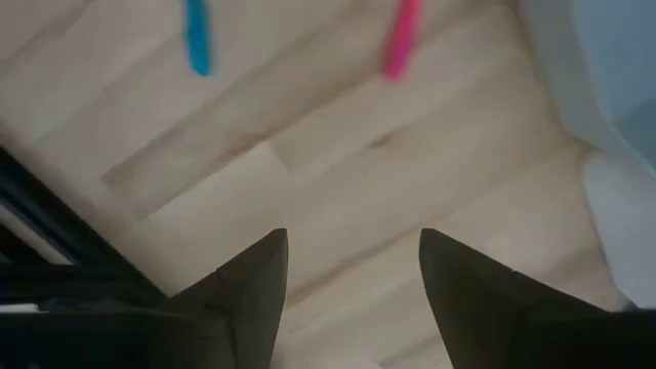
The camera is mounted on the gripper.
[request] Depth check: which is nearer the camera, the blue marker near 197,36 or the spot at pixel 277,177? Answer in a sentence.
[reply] Between the blue marker near 197,36 and the spot at pixel 277,177, the one that comes first in depth is the blue marker near 197,36.
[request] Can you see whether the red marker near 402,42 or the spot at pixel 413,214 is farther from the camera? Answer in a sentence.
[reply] As for the red marker near 402,42 and the spot at pixel 413,214, the farther away is the spot at pixel 413,214.
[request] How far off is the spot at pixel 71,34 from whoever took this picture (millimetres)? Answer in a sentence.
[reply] The camera sees the spot at pixel 71,34 at a depth of 238 millimetres.
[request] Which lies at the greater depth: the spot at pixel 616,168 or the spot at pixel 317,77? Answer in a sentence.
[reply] Between the spot at pixel 616,168 and the spot at pixel 317,77, the object deeper in the scene is the spot at pixel 616,168.
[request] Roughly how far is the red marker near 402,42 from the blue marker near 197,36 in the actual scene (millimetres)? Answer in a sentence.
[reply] The estimated distance from the blue marker near 197,36 to the red marker near 402,42 is 141 millimetres.
